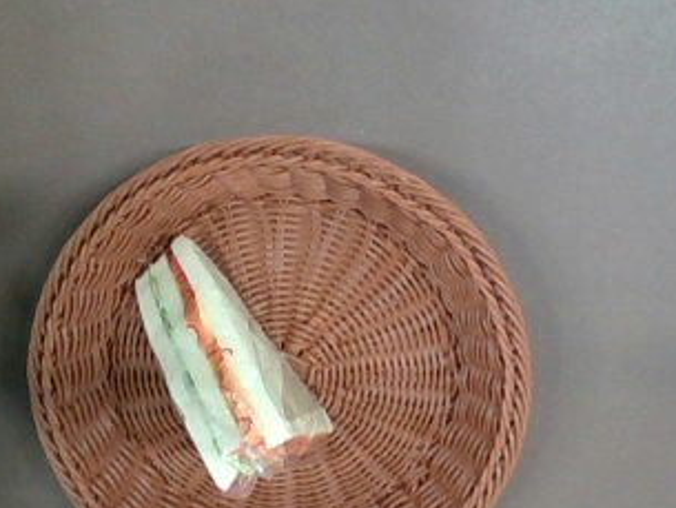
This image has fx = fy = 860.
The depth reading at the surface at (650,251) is 54 centimeters.
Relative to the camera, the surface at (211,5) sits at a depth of 51 centimeters.
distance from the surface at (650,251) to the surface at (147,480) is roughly 35 centimeters
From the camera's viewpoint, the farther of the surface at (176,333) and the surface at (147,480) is the surface at (147,480).
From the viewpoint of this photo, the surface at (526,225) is 53 centimeters away.
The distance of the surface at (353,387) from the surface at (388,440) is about 4 centimeters.
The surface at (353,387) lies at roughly 53 centimeters from the camera.
